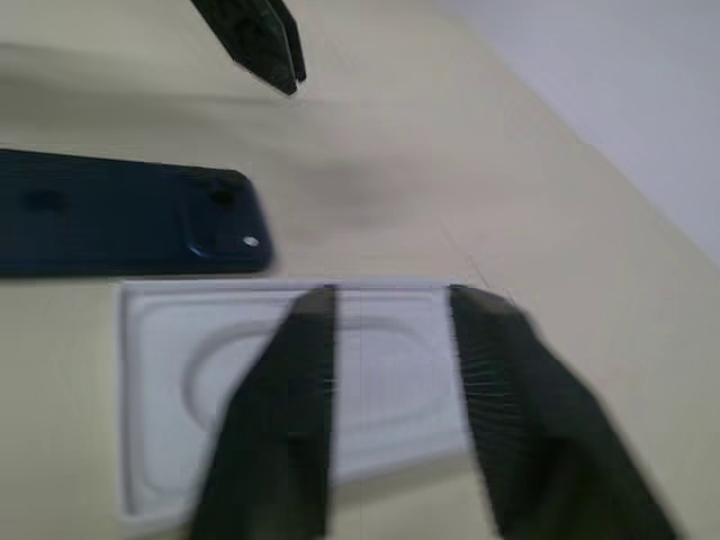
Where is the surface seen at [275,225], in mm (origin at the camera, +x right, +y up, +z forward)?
(-43, 24, 241)

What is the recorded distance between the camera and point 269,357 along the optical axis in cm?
7.0

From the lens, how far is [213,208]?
0.231 m

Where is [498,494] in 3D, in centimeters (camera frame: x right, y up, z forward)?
(2.2, -3.4, 6.6)

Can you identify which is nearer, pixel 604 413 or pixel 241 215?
pixel 604 413

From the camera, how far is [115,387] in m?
0.154

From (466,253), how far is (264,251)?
0.134m

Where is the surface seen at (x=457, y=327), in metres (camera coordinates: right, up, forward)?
(0.020, -0.011, 0.087)

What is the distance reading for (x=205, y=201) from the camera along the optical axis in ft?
0.760

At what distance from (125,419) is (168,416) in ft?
0.044

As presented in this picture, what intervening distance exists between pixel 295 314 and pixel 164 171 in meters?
0.187

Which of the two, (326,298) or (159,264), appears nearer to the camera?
(326,298)

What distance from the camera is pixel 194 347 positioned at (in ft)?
0.564

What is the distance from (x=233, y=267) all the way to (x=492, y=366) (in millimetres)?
164

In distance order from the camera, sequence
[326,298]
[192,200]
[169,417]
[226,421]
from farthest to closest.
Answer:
[192,200] → [169,417] → [326,298] → [226,421]

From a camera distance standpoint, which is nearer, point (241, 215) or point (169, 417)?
point (169, 417)

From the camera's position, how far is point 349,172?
30.2 centimetres

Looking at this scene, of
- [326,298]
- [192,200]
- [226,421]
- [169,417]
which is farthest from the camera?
[192,200]

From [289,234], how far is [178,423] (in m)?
0.117

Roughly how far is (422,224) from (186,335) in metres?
0.172

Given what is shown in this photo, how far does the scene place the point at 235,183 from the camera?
247mm

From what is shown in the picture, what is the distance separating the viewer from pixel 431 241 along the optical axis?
28.4cm

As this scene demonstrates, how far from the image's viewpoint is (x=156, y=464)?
14.3 cm
